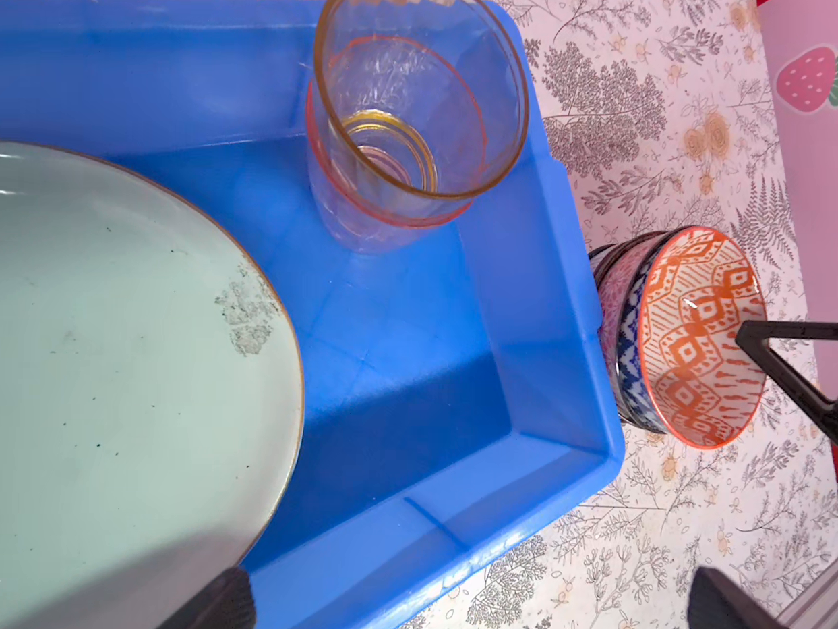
Prompt: Could the gripper sweep through the whole right half of the photo and hit the orange-patterned bowl near <702, 295>?
Response: Yes

Prompt: Which way should the white plate near <77, 383> be pushed to move it toward the middle of the photo, right or left?
Response: Right

